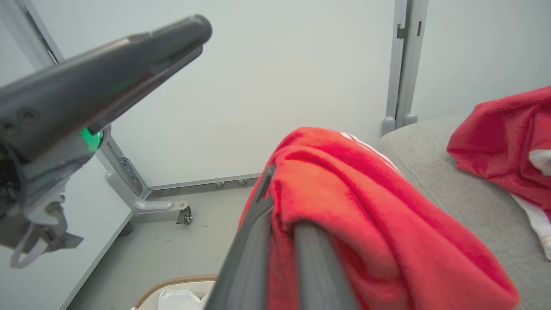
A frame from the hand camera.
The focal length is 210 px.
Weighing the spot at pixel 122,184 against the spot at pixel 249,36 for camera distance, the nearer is the spot at pixel 249,36.
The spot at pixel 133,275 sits 64 centimeters from the camera.
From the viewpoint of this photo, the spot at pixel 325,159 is 9 centimeters away.
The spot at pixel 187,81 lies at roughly 65 centimeters from the camera.
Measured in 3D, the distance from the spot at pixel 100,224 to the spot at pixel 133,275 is 19 centimeters.
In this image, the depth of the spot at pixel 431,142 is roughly 35 centimeters.
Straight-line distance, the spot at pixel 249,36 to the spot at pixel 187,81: 23 centimeters.
